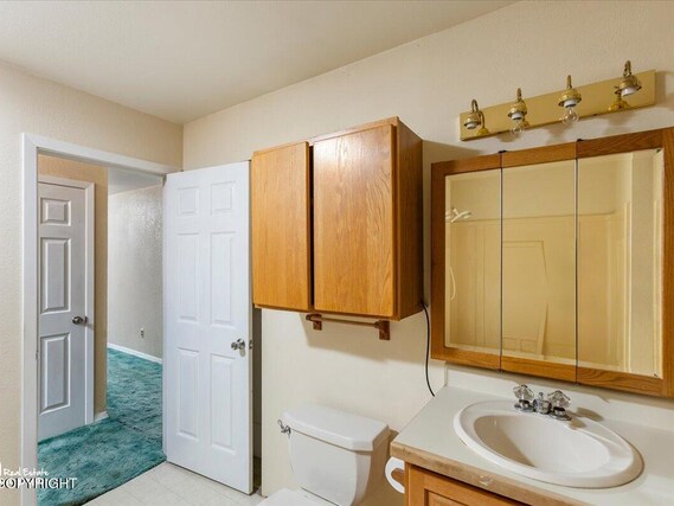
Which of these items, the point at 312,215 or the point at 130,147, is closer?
the point at 312,215

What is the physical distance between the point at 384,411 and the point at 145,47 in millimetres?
2062

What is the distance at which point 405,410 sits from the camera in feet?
5.22

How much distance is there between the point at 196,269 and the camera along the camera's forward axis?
7.20ft

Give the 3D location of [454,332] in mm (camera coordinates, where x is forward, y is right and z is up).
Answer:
(1462, 492, -334)

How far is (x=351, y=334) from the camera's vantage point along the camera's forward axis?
1.75m

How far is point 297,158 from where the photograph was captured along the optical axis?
1.53 meters

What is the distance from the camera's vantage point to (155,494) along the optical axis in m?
2.00

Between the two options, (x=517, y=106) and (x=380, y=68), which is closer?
(x=517, y=106)

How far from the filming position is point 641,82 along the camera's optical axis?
1168mm

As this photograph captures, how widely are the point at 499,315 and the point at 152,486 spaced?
2.26 meters

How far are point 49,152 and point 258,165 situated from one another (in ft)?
4.01

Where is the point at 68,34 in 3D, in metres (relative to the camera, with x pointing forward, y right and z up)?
(1.48, -1.19, 0.97)

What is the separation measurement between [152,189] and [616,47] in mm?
4595

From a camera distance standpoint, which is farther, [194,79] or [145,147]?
[145,147]

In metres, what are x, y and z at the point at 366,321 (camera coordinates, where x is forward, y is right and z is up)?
(1.70, 0.14, -0.34)

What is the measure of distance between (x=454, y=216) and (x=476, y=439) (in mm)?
830

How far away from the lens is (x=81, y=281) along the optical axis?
9.00 ft

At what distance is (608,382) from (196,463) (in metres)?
2.28

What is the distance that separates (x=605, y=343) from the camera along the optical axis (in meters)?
1.21

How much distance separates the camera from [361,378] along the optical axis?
67.4 inches

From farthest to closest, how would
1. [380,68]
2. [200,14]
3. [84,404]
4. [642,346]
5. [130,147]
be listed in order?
[84,404] > [130,147] > [380,68] > [200,14] > [642,346]

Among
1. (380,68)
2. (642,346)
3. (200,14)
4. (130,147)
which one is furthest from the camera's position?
(130,147)
